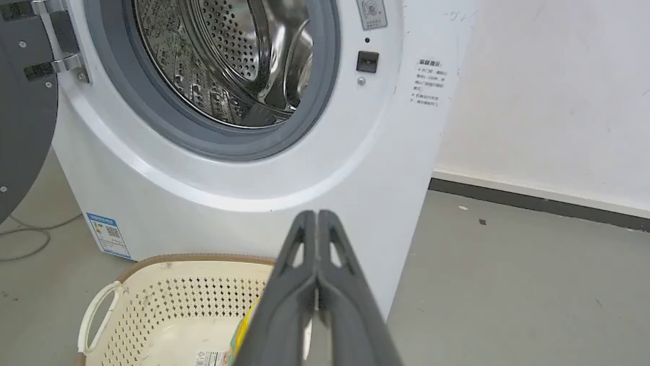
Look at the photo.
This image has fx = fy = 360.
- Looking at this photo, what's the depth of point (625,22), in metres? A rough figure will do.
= 0.73
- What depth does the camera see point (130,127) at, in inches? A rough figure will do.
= 22
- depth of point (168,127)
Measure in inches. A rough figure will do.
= 21
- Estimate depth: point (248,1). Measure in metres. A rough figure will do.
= 0.78
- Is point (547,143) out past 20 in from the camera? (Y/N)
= Y.
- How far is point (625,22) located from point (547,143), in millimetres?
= 285
